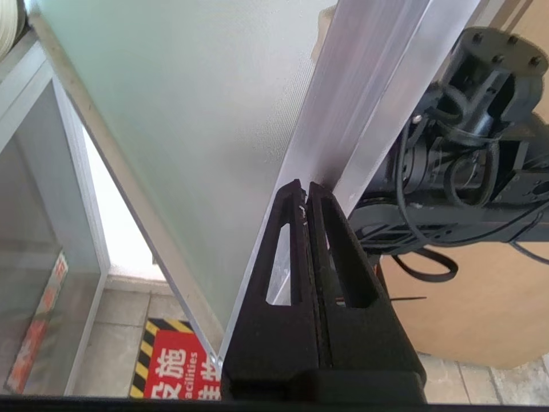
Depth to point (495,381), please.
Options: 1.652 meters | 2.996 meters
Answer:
1.652 meters
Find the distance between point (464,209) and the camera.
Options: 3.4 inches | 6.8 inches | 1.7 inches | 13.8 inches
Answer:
13.8 inches
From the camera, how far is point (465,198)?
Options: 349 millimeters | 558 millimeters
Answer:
349 millimeters
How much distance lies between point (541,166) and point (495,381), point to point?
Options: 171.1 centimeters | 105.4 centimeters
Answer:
171.1 centimeters
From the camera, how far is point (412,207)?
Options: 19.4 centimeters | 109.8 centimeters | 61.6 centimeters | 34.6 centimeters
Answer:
34.6 centimeters
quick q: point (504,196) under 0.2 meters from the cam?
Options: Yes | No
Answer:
No
